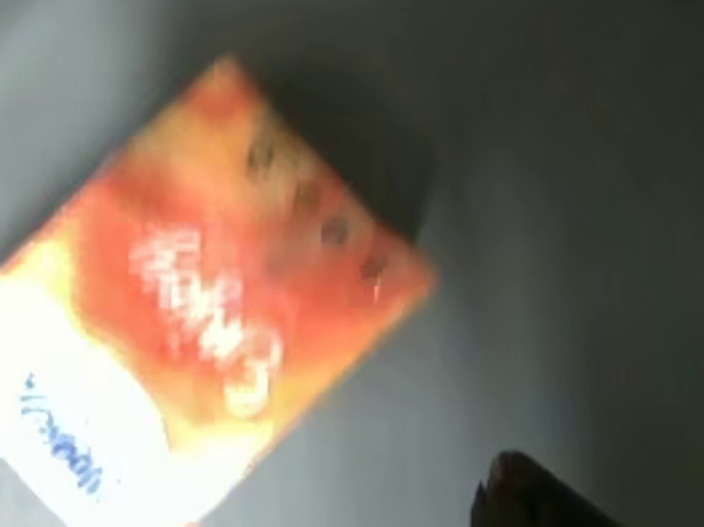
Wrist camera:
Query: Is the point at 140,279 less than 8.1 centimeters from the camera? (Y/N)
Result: N
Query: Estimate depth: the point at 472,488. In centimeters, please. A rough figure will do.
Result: about 18 centimeters
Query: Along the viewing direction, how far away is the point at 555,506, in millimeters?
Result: about 84 millimeters
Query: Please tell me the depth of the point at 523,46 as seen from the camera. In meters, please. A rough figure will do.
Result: about 0.18 meters
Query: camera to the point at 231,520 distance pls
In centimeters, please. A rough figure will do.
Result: about 17 centimeters
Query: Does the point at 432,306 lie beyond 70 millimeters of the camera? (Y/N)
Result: Y
